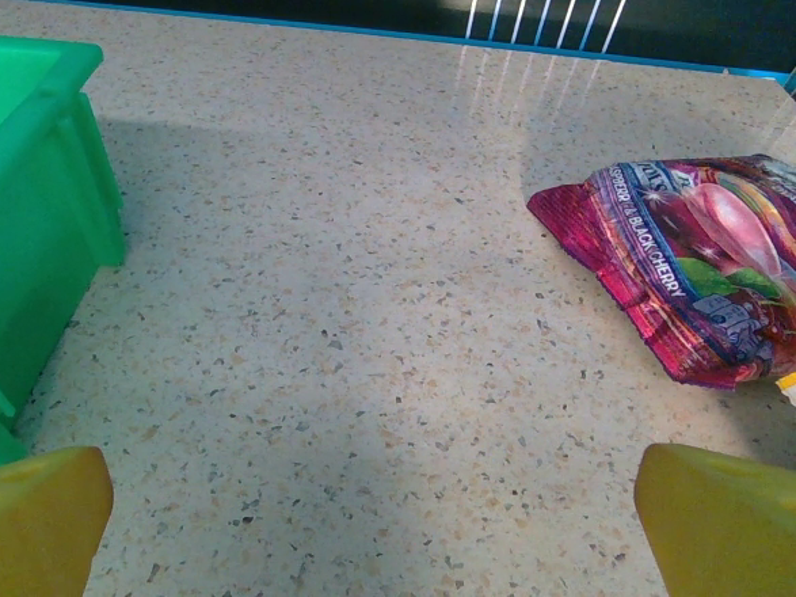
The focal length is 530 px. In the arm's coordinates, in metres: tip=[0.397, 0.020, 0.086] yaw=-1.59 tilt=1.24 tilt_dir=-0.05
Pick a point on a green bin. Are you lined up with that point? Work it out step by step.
Green bin: at (23, 190)
Going straight down, the gripper lands at: (348, 591)
Error right in the picture ≈ -0.101 m
Error up in the picture ≈ 0.086 m
Picture right, in the arm's axes = (cos(yaw), sin(yaw)) = (cos(-1.59), sin(-1.59)) = (-0.019, -1.000)
Picture up, in the arm's axes = (-sin(yaw), cos(yaw)) = (1.000, -0.019)
Move = error right * picture right + error up * picture up = -0.101 * (-0.019, -1.000) + 0.086 * (1.000, -0.019) = (0.088, 0.099) m
Target = tip + move = (0.397, 0.020) + (0.088, 0.099) = (0.485, 0.119) m
Length of the move = sqrt(0.088^2 + 0.099^2) = 0.132 m
Lined up (within 0.02 m)? 0.132 >= 0.02, so no
